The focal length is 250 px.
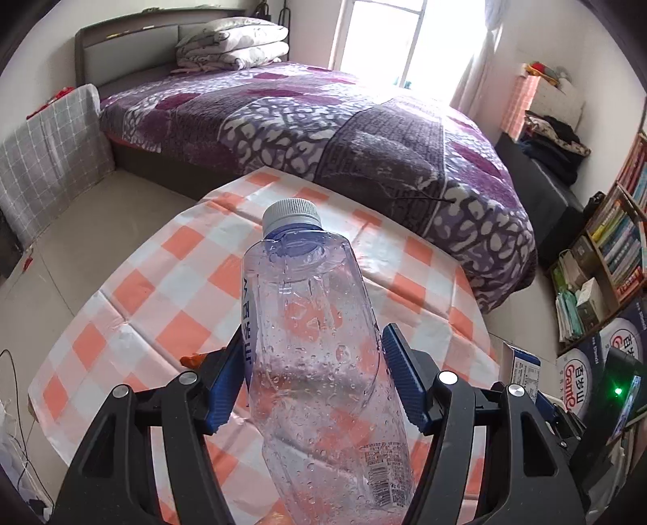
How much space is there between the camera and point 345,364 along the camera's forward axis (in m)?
0.086

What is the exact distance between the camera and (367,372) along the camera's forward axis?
3.38 inches

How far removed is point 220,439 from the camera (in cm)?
20.3

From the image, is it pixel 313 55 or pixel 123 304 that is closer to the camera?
pixel 123 304

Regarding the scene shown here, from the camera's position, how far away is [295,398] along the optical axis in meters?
0.079

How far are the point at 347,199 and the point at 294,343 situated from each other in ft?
1.422

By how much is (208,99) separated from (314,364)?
834 mm

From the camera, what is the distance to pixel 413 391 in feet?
0.241

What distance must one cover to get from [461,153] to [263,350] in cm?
75.5

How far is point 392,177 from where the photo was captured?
1.512 feet

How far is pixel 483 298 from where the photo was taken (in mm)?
467

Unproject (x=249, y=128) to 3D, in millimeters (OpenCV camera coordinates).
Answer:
(-165, -332, 512)

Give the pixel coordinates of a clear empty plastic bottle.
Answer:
(320, 343)

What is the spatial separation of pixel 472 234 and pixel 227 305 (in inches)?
18.58

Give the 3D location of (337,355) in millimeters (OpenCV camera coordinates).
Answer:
(7, 32, 88)

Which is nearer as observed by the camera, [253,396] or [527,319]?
[253,396]

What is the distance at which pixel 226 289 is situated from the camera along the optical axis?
318mm

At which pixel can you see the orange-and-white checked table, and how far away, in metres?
[162, 291], 0.296 metres

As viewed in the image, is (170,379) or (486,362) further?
(486,362)
